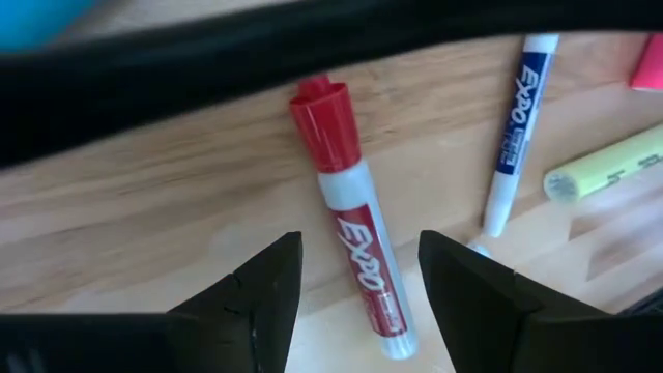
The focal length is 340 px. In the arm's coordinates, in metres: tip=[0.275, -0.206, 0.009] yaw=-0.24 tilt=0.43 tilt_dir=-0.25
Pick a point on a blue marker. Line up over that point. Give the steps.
Blue marker: at (517, 131)
Spot straight below the gripper: (357, 241)
Gap right in the image ≈ 0.076 m
Gap up in the image ≈ 0.031 m
Image right, in the arm's axes = (cos(yaw), sin(yaw)) = (cos(-0.24), sin(-0.24)) = (0.971, -0.238)
Image up, in the arm's axes = (-sin(yaw), cos(yaw)) = (0.238, 0.971)
Move = gap right × image right + gap up × image up = 0.076 × (0.971, -0.238) + 0.031 × (0.238, 0.971) = (0.081, 0.012) m
Target = tip + move = (0.275, -0.206) + (0.081, 0.012) = (0.356, -0.194) m
Distance to move = √(0.081² + 0.012²) = 0.082 m
Lined up before moving (within 0.02 m)? 0.082 ≥ 0.02, so no
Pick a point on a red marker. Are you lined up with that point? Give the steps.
Red marker: at (350, 211)
Spot straight below the gripper: (357, 241)
Gap right in the image ≈ -0.003 m
Gap up in the image ≈ 0.012 m
Image right, in the arm's axes = (cos(yaw), sin(yaw)) = (cos(-0.24), sin(-0.24)) = (0.971, -0.238)
Image up, in the arm's axes = (-sin(yaw), cos(yaw)) = (0.238, 0.971)
Move = gap right × image right + gap up × image up = -0.003 × (0.971, -0.238) + 0.012 × (0.238, 0.971) = (0.000, 0.012) m
Target = tip + move = (0.275, -0.206) + (0.000, 0.012) = (0.275, -0.194) m
Distance to move = √(0.000² + 0.012²) = 0.012 m
Lined up (within 0.02 m)? 0.012 < 0.02, so yes
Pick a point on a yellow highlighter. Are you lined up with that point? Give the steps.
Yellow highlighter: at (607, 165)
Spot straight below the gripper: (357, 241)
Gap right in the image ≈ 0.131 m
Gap up in the image ≈ 0.012 m
Image right, in the arm's axes = (cos(yaw), sin(yaw)) = (cos(-0.24), sin(-0.24)) = (0.971, -0.238)
Image up, in the arm's axes = (-sin(yaw), cos(yaw)) = (0.238, 0.971)
Move = gap right × image right + gap up × image up = 0.131 × (0.971, -0.238) + 0.012 × (0.238, 0.971) = (0.130, -0.020) m
Target = tip + move = (0.275, -0.206) + (0.130, -0.020) = (0.405, -0.226) m
Distance to move = √(0.130² + (-0.020)²) = 0.132 m
Lined up (within 0.02 m)? 0.132 ≥ 0.02, so no
